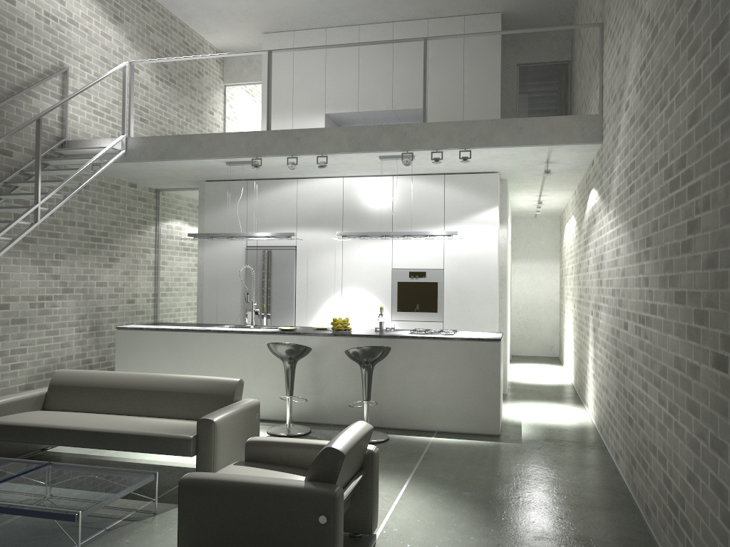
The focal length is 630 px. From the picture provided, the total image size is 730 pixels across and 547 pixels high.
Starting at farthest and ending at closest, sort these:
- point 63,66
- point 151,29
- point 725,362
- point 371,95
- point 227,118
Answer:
point 227,118
point 371,95
point 151,29
point 63,66
point 725,362

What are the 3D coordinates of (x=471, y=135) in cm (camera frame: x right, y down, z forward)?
(115, -149, 684)

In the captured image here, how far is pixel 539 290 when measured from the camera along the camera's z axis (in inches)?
535

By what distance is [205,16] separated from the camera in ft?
35.0

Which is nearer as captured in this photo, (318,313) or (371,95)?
(318,313)

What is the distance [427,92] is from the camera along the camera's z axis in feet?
34.9

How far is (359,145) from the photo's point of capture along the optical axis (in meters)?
7.14

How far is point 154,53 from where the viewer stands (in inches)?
396

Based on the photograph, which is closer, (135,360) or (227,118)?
(135,360)

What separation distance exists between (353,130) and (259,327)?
8.72 ft

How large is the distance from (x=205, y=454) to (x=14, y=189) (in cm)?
456

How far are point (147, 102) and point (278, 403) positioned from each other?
5.64 meters

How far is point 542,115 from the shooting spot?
11012 millimetres

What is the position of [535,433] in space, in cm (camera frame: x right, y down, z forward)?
(175, 164, 649)

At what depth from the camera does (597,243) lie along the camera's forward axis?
22.8 ft

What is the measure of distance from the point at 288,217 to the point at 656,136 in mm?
5762

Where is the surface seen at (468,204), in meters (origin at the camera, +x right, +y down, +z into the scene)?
(1.37, -0.92, 8.32)

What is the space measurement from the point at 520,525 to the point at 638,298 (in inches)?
70.3

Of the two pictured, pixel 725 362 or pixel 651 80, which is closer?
pixel 725 362

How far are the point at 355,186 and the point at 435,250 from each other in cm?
143

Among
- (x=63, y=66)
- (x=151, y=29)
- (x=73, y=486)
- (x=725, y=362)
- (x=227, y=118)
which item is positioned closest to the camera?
(x=725, y=362)

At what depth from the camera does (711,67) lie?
2.80 m

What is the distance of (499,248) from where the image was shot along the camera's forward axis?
877cm
